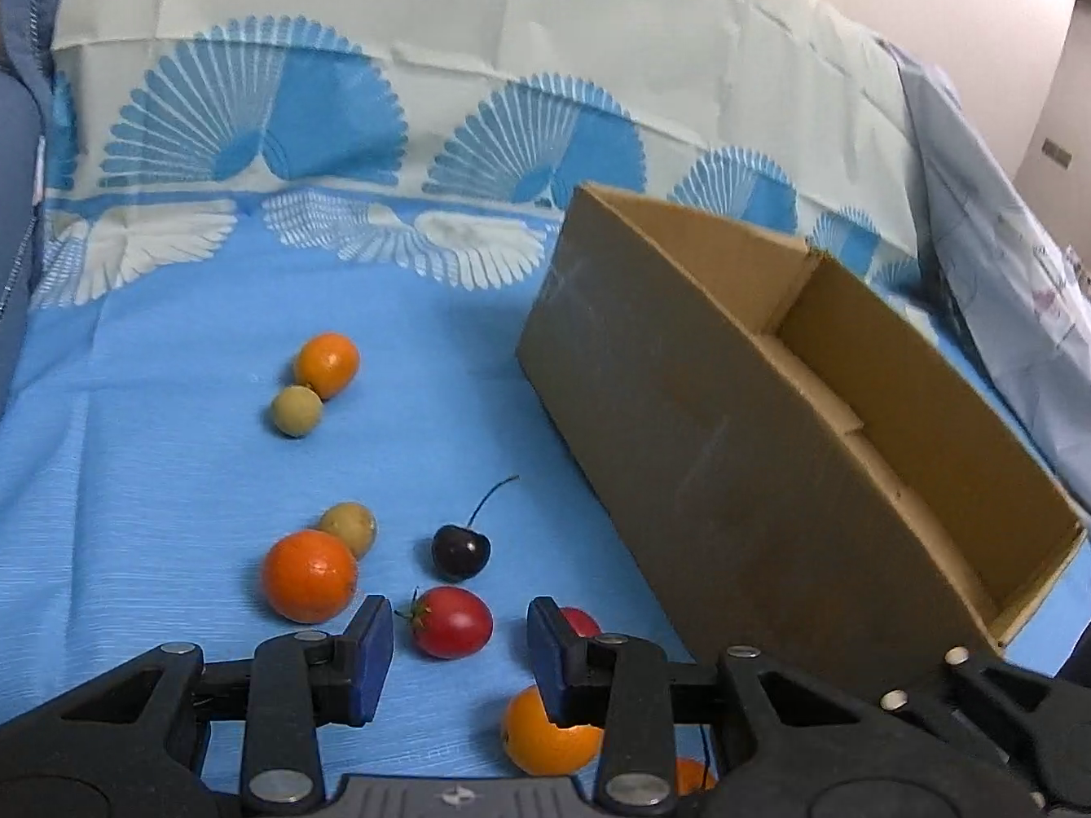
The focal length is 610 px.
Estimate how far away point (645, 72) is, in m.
0.556
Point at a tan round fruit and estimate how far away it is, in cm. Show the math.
Pixel: (346, 521)
Edges: (329, 508), (373, 542)
Size in the image = √((373 - 329)² + (542 - 508)²) = 56 px
Physical size ≈ 2.5 cm
Distance from the camera = focal length × physical size / size in the image = 610 × 2.5 / 56 = 27.2 cm
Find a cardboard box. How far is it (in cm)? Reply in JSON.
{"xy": [807, 487], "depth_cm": 22.1}
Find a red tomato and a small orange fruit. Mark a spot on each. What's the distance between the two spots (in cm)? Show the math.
Red tomato: pixel (450, 619), depth ≈ 23.9 cm
Small orange fruit: pixel (310, 568), depth ≈ 22.9 cm
Gap across the image ≈ 5.9 cm
Depth gap = 23.9 - 22.9 = 1.0 cm
Total distance = √(gap across the image² + depth gap²) = √(5.9² + 1.0²) = 6.0 cm
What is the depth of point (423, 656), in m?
0.250
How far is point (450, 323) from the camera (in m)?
0.437
